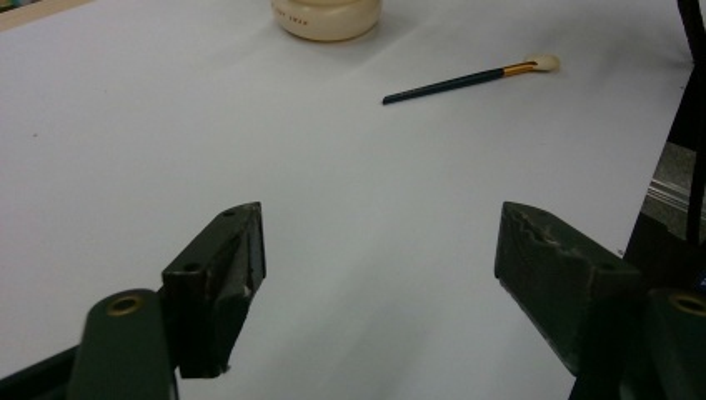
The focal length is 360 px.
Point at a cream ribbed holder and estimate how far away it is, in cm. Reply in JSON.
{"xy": [320, 20], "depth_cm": 30.2}
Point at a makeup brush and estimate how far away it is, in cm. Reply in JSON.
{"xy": [540, 62], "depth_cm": 30.1}
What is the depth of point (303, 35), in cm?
31.7
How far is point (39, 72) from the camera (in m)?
0.28
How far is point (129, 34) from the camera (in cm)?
31.9
